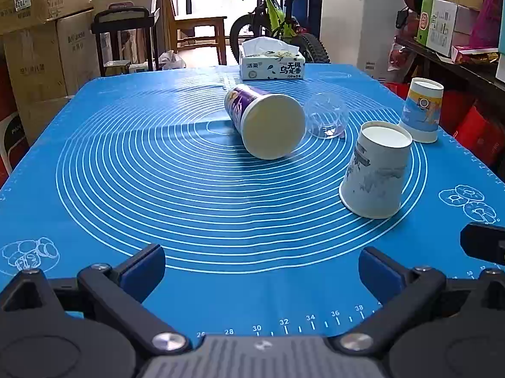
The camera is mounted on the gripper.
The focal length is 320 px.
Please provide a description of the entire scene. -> Several cups rest on a blue mat marked with white concentric curves, with one paper cup lying on its side and a tissue box near the far edge. Two black gripper fingers with blue pads extend into the foreground. Cardboard boxes, stools and part of a bicycle are visible in the background.
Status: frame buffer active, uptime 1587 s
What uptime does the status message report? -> The reported uptime is 1587 s.
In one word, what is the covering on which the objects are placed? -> Mat
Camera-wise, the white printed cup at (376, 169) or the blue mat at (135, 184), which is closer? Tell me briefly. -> Looks like the white printed cup.
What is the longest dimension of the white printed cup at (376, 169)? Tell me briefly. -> 9.7 centimeters.
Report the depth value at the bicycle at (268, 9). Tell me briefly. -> Roughly 146.9 centimeters.
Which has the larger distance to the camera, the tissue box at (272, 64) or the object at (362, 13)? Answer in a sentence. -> It would be the object at (362, 13).
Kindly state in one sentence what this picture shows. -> The picture shows a gripper facing a mat-covered work surface that holds several cups and a tissue box, in a cluttered room.
